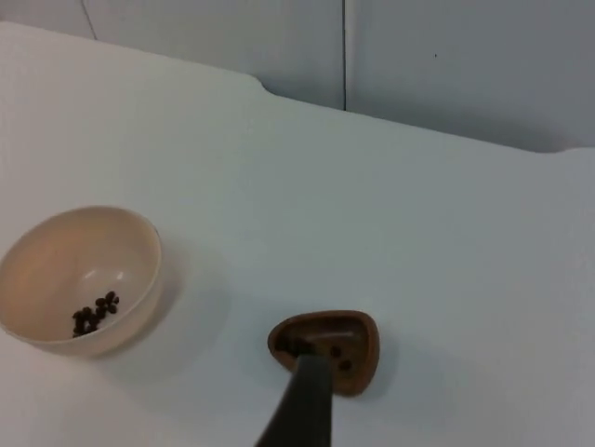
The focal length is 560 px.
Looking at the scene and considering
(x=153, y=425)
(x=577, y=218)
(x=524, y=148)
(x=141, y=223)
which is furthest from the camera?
(x=524, y=148)

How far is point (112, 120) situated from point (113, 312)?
0.981ft

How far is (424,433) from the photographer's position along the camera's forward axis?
441 millimetres

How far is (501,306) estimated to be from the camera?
0.51m

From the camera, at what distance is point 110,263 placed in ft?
1.84

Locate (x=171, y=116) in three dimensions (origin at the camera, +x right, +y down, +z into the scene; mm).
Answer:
(-159, -156, 723)

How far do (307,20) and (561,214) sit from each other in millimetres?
353

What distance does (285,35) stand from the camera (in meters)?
0.69

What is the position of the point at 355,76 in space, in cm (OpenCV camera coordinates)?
(7.2, -19.9, 69.5)

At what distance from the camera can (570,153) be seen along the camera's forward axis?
0.63 m

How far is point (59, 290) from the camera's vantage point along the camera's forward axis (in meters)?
0.54

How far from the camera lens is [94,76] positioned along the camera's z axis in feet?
2.60

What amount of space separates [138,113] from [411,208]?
376 millimetres

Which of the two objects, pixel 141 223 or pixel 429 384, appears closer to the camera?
pixel 429 384

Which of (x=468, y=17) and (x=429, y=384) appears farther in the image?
(x=468, y=17)

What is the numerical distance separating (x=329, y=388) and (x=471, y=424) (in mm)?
384

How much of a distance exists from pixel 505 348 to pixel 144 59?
62.2 centimetres

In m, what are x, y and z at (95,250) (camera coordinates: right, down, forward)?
(-0.196, 0.011, 0.555)

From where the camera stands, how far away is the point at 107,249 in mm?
555

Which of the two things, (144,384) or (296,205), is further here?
(296,205)

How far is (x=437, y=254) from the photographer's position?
0.55m

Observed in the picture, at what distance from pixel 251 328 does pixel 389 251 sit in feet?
0.51

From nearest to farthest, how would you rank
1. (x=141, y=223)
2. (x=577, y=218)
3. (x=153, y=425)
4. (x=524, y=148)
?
1. (x=153, y=425)
2. (x=141, y=223)
3. (x=577, y=218)
4. (x=524, y=148)
